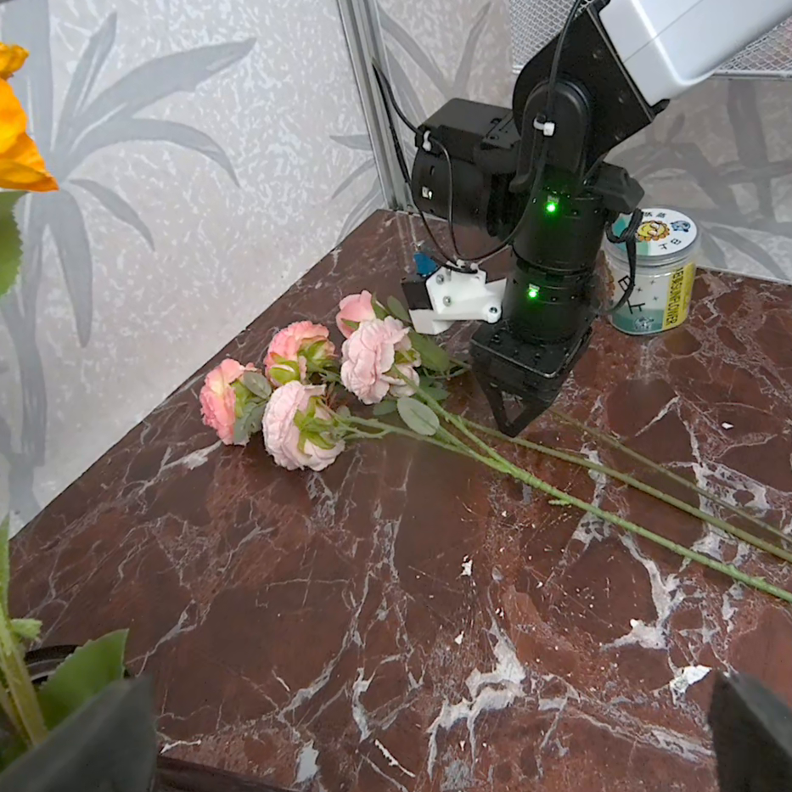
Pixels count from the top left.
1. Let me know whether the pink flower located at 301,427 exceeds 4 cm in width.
yep
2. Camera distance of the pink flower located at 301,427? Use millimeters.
497 mm
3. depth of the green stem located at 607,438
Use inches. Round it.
19 in
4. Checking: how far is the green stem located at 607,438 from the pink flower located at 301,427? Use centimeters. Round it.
26 cm
